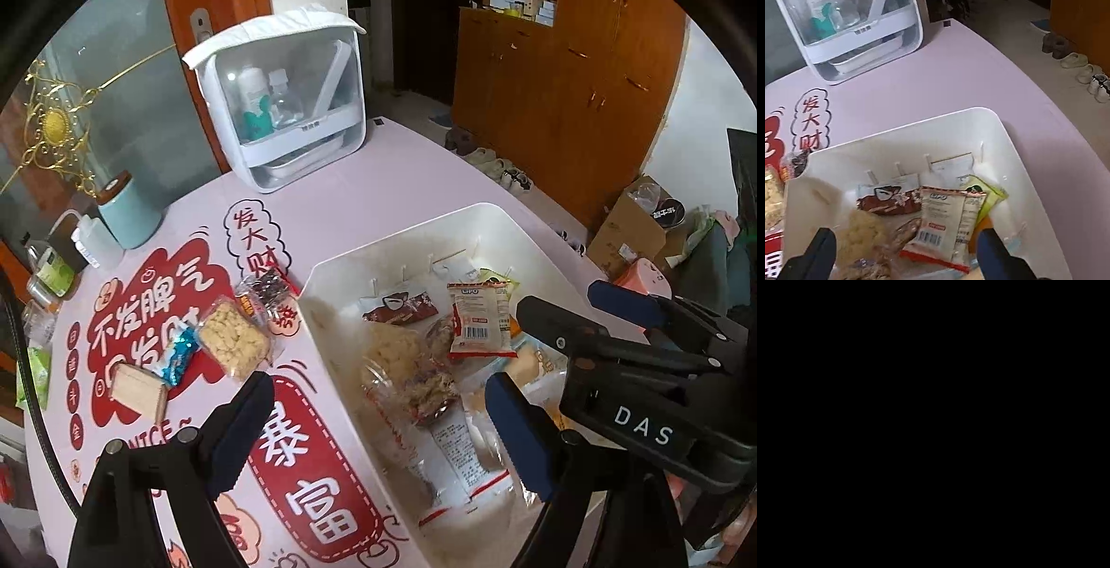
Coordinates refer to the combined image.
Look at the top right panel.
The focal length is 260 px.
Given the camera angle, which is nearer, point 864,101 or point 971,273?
point 971,273

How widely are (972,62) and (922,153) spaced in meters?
0.275

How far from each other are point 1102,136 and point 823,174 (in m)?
1.414

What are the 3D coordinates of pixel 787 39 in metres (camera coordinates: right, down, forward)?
(-0.391, -0.283, 0.588)

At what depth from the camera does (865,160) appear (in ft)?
0.986

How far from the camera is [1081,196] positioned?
0.962 feet

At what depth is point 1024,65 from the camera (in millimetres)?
1721

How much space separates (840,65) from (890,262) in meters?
0.404

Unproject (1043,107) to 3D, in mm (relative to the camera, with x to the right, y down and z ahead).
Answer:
(174, -55, 402)

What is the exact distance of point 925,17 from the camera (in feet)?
1.979

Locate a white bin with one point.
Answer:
(905, 130)

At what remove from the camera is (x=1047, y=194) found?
30.4 cm

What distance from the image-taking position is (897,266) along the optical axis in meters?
0.230

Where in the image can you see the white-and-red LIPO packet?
(944, 224)

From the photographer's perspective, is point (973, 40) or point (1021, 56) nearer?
point (973, 40)

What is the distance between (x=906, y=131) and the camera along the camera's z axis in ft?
0.944

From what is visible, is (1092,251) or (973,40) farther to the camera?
(973,40)

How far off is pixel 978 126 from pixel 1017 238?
133mm

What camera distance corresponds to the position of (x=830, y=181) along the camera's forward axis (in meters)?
0.311
